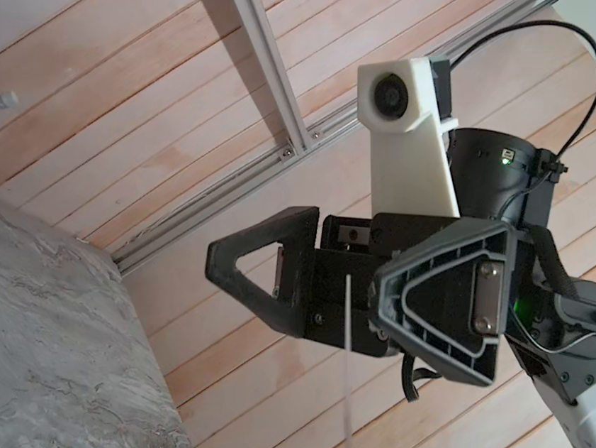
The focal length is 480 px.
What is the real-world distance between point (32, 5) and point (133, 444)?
0.455 m

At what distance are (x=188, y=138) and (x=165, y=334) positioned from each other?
12.67 inches

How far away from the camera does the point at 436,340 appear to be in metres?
0.186

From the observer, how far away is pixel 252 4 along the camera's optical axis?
555 mm

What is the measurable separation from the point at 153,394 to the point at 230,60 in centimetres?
45.1

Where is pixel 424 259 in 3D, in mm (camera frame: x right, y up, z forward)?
(48, -13, 175)

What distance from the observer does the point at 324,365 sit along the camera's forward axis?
0.799m

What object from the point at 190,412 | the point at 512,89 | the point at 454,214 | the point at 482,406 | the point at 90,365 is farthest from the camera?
the point at 512,89

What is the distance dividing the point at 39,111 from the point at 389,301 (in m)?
0.549

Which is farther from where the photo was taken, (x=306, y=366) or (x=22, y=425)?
(x=306, y=366)

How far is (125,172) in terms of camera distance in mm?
741

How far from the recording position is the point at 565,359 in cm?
28.0

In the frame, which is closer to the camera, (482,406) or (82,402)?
(82,402)

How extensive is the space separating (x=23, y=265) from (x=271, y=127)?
41.7cm

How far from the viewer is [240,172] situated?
885mm

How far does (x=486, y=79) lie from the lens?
88.4 cm

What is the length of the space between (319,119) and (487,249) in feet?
2.320

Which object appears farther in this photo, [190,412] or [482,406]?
[190,412]

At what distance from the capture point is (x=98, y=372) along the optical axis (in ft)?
1.984

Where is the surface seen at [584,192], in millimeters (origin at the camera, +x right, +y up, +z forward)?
(512, 52, 798)

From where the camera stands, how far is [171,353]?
84.1 cm

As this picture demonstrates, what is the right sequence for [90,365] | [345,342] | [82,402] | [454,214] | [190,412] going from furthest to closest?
1. [190,412]
2. [90,365]
3. [82,402]
4. [345,342]
5. [454,214]

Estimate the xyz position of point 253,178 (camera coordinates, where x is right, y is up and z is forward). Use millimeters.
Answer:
(-77, 75, 884)
